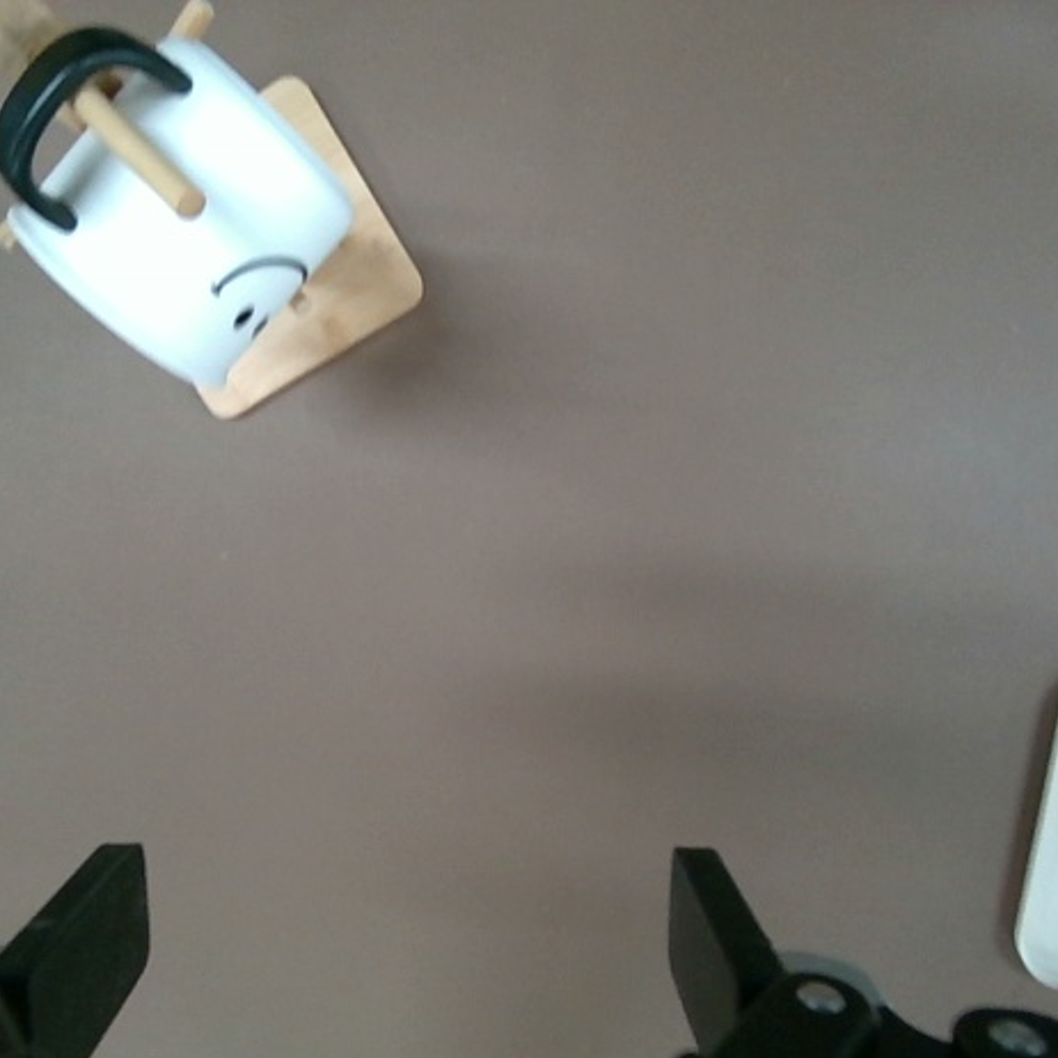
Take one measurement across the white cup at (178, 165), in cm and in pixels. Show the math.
True span ≈ 9.0 cm
Endpoints: (69, 294), (247, 85)
Apparent span = √((247 - 69)² + (294 - 85)²) = 275 px
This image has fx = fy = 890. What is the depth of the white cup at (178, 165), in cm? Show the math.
Depth = focal length · true span / apparent span = 890 · 9.0 / 275 = 29.1 cm
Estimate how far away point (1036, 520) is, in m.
0.577
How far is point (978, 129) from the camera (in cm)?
55.0
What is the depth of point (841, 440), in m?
0.575
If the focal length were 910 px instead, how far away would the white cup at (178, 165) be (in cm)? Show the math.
Depth = focal length · true span / apparent span = 910 · 9.0 / 275 = 29.8 cm
